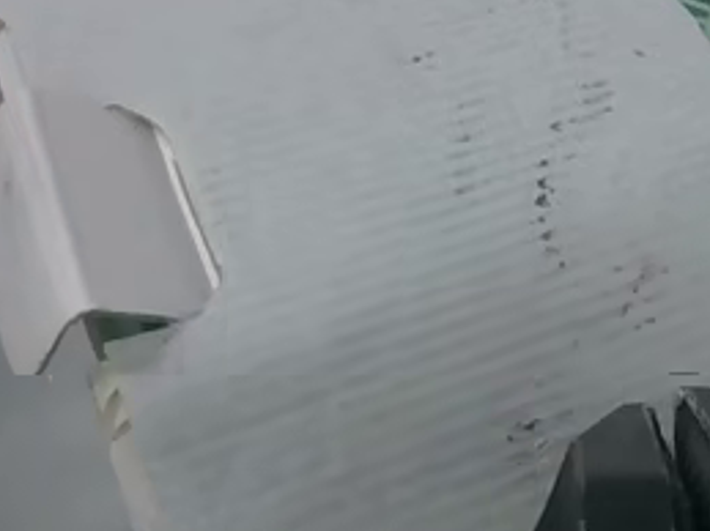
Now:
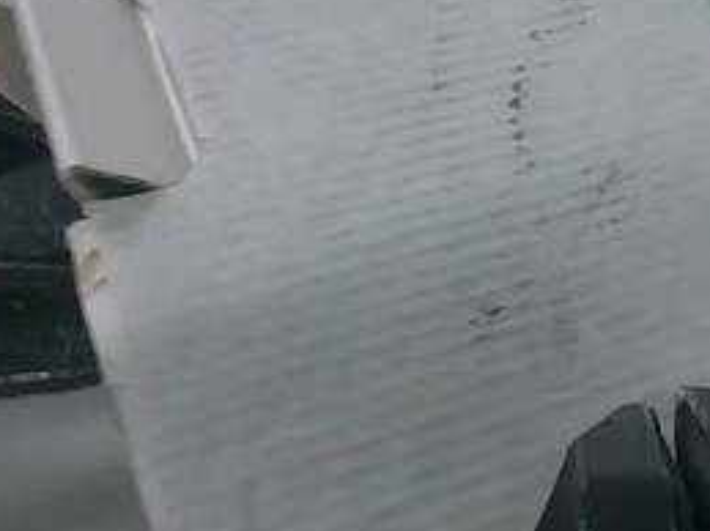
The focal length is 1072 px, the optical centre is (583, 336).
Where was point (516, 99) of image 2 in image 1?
[542, 197]
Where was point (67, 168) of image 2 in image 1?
[82, 313]
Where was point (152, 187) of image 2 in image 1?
[171, 321]
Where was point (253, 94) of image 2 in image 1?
[272, 212]
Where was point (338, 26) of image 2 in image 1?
[356, 133]
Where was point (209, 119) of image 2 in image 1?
[229, 242]
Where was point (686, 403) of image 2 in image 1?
on the gripper
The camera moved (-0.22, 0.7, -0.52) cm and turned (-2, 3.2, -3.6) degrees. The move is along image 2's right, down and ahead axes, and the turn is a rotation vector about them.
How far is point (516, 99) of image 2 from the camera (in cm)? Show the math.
Match in image 1: (542, 197)
Lens distortion: small
Without the rotation = (542, 197) rotated by (2, -3.2, 3.6) degrees = (492, 154)
Disparity in y = 154 - 99 = 55 px
Pixels from centre = 154 - 336 = -182 px
Depth = (focal length · move down - pixels from centre · move ahead) / disparity = (1072 · 0.7 - (-182) · (-0.52)) / 55 = (750.4 - 94.64) / 55 = 655.76 / 55 = 11.9 cm
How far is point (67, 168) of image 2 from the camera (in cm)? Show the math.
Match in image 1: (82, 313)
Lens distortion: small
Without the rotation = (82, 313) rotated by (2, -3.2, 3.6) degrees = (10, 240)
Disparity in y = 240 - 168 = 72 px
Pixels from centre = 240 - 336 = -96 px
Depth = (focal length · move down - pixels from centre · move ahead) / disparity = (1072 · 0.7 - (-96) · (-0.52)) / 72 = (750.4 - 49.92) / 72 = 700.48 / 72 = 9.7 cm
